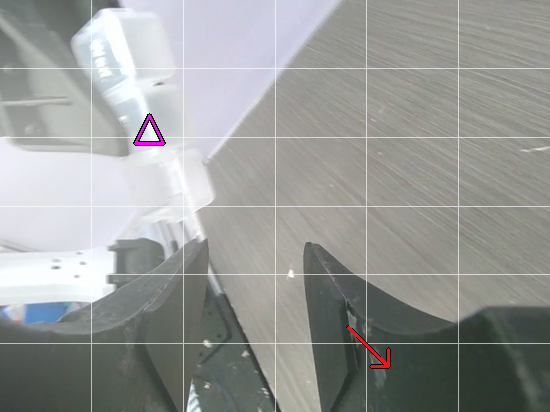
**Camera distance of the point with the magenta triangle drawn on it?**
Approximately 14.6 centimetres.

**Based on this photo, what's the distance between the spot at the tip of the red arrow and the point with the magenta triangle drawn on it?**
I'd say 12.6 centimetres.

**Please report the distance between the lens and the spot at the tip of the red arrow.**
It's 5.3 centimetres away.

